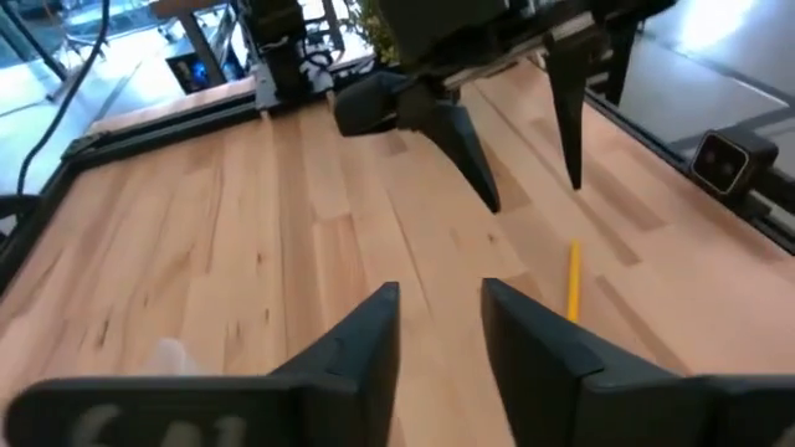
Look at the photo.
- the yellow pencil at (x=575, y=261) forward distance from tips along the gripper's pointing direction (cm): 21.0
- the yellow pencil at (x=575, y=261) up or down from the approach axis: down
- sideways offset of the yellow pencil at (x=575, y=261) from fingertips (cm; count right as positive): +13.5
